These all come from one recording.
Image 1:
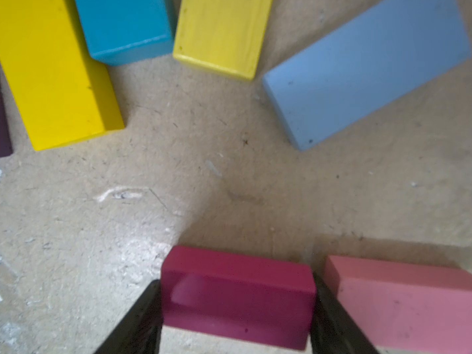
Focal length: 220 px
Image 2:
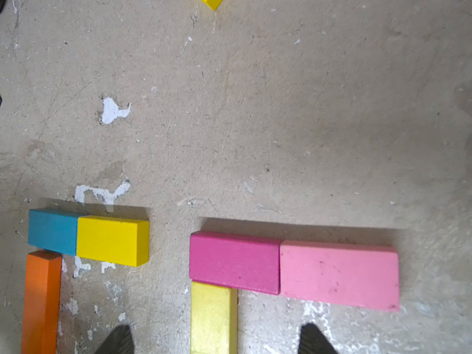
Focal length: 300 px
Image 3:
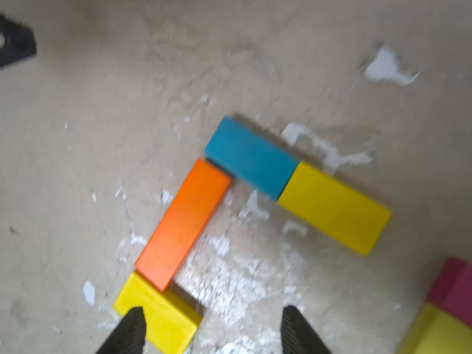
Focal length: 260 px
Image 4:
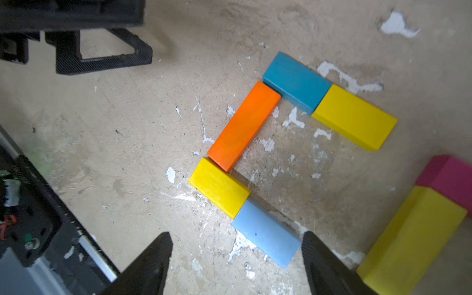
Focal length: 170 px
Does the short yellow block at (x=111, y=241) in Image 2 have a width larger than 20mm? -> yes
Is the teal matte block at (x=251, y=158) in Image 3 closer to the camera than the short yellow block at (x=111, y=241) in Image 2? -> yes
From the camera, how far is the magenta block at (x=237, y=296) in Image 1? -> 86mm
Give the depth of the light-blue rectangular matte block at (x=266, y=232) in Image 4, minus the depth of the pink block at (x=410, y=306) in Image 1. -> 69mm
